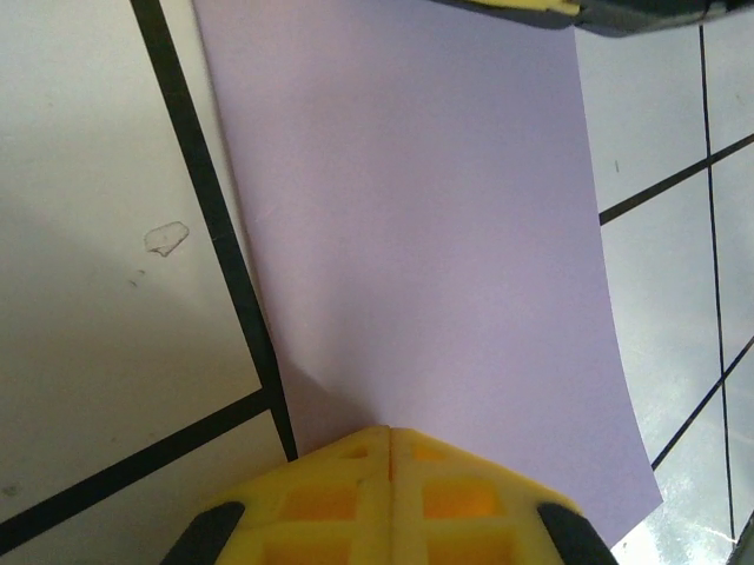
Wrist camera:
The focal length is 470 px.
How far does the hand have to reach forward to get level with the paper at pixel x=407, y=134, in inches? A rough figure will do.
1 inch
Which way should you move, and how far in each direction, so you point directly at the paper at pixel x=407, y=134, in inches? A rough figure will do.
right by 0 inches, up by 2 inches
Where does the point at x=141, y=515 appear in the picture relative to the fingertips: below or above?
below
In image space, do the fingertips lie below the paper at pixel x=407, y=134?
yes
